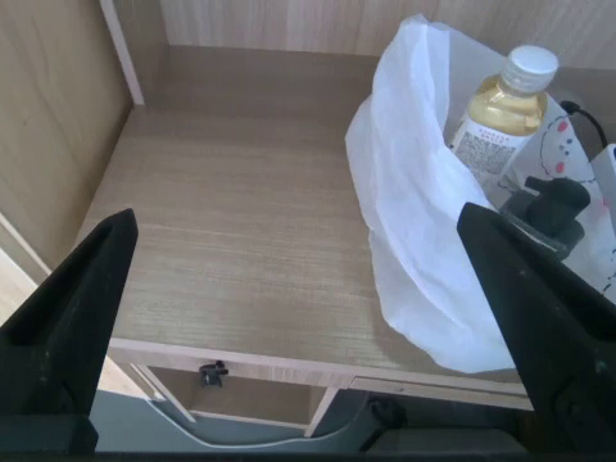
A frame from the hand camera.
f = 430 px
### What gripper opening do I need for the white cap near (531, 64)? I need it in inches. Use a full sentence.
The white cap near (531, 64) measures 1.5 inches across.

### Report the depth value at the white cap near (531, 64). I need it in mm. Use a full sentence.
Seen from the camera, the white cap near (531, 64) lies at a depth of 342 millimeters.

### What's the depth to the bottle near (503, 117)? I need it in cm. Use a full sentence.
Along the camera's viewing axis, the bottle near (503, 117) is 36.9 centimeters out.

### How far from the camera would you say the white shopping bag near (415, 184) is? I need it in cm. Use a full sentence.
In camera coordinates, the white shopping bag near (415, 184) has a depth of 37.3 centimeters.

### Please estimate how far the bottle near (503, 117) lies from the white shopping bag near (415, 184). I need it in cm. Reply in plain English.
Straight-line distance, the bottle near (503, 117) to the white shopping bag near (415, 184): 9.6 centimeters.

